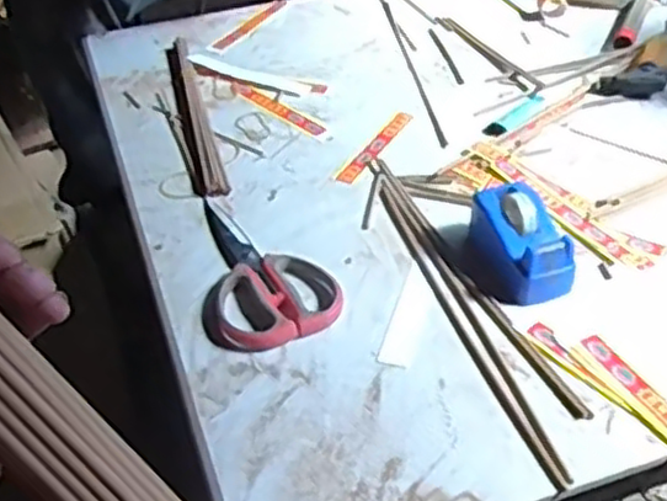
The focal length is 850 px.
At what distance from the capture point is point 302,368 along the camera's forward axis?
627 millimetres

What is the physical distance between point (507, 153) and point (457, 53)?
21.2 centimetres

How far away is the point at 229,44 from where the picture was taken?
1.025 m

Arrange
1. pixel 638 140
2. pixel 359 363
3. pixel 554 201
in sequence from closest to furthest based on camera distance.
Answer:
pixel 359 363 → pixel 554 201 → pixel 638 140

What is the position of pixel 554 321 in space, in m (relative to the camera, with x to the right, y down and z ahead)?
(0.171, 0.055, 0.651)

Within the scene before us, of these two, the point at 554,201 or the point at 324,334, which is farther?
the point at 554,201

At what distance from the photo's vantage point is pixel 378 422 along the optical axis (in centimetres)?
58.8

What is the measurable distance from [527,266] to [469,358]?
0.085 metres

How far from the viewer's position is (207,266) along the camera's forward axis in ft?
2.360

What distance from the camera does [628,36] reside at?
3.238 feet

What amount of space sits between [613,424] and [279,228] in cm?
33.1

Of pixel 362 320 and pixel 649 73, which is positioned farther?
pixel 649 73

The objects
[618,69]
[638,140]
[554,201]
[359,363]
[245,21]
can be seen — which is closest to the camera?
[359,363]

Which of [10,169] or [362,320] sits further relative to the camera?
[10,169]

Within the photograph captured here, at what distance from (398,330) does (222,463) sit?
0.173m

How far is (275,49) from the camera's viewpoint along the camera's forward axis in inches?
40.08

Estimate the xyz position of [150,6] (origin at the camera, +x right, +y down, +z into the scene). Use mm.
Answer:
(-277, -369, 1294)

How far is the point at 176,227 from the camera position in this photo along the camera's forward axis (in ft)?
2.493

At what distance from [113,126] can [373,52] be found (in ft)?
1.029

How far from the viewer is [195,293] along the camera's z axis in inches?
27.48

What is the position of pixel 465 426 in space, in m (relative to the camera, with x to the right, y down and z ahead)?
(0.092, 0.122, 0.582)

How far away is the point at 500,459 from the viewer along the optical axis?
560 mm

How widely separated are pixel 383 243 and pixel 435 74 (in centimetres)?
30.3
